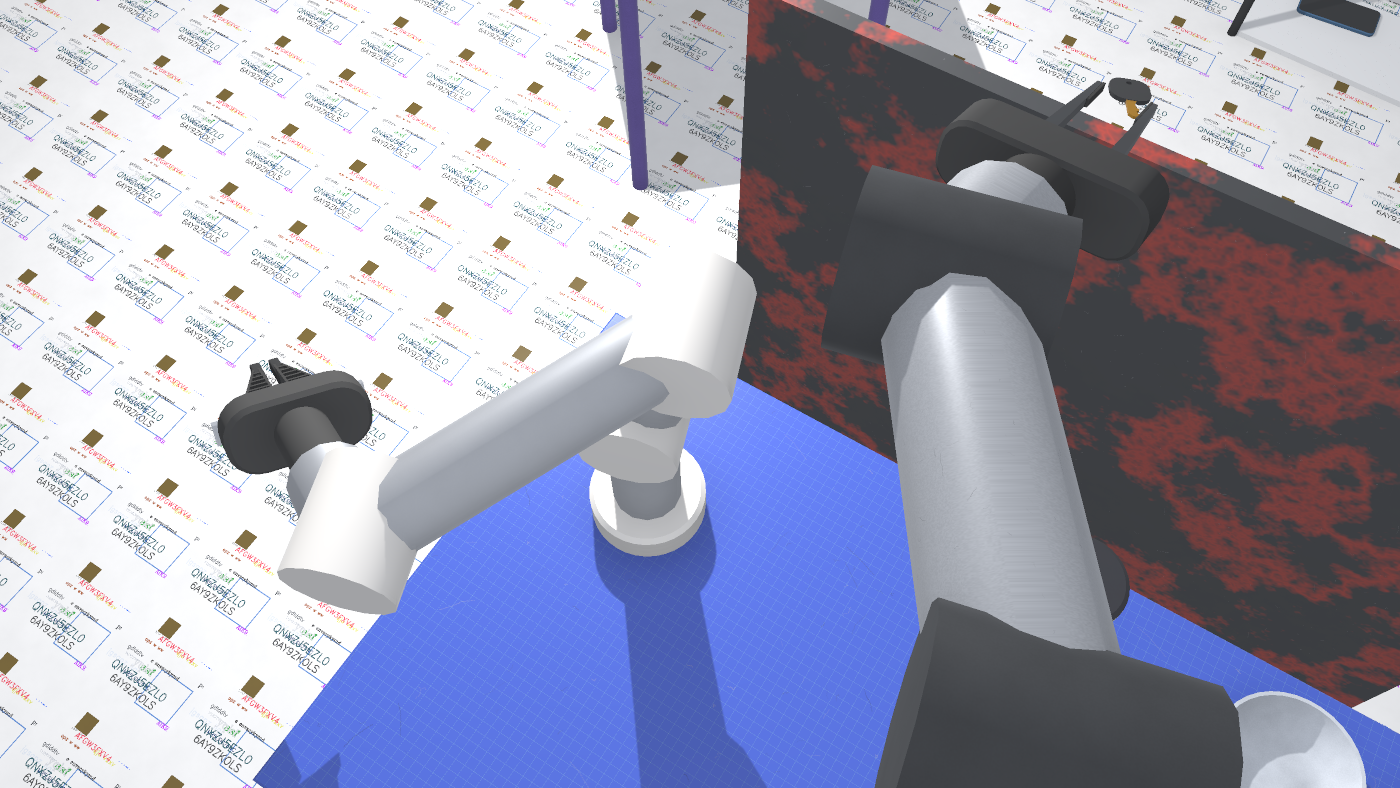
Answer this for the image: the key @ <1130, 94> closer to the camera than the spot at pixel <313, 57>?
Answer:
yep
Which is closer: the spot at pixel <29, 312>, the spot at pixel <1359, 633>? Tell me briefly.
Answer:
It's the spot at pixel <1359, 633>.
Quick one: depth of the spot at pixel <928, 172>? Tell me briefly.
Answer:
The camera is 1.096 m from the spot at pixel <928, 172>.
